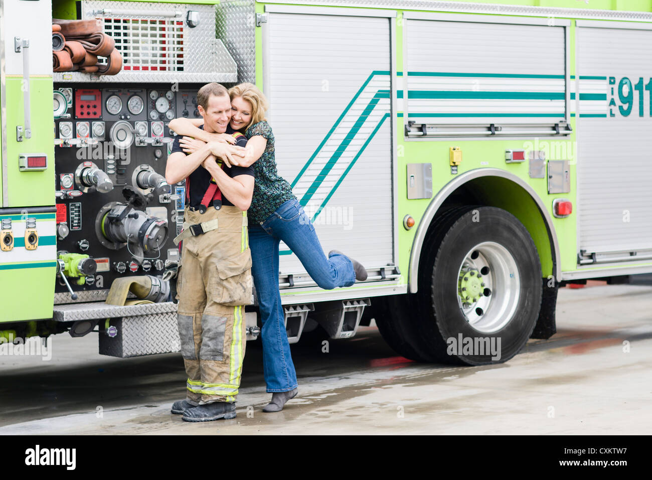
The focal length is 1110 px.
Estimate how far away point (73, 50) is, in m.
6.613
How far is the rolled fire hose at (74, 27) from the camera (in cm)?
668.0
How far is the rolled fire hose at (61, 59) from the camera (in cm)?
655.5
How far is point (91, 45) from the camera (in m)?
6.637
